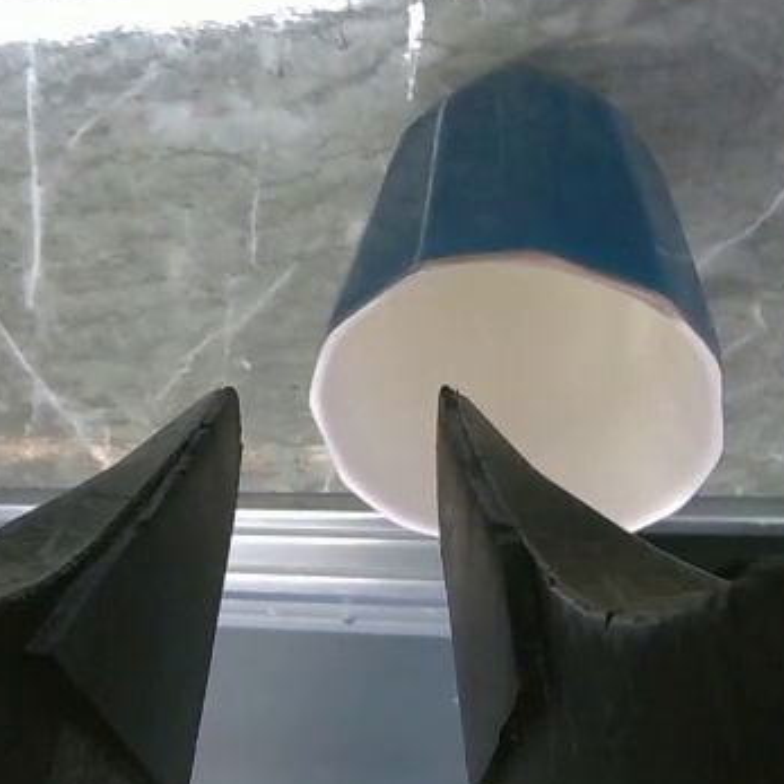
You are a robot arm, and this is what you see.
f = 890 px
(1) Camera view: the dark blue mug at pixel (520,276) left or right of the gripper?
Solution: right
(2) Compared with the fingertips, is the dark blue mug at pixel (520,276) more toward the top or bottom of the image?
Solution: top
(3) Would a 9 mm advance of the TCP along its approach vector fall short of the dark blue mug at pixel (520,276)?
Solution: yes
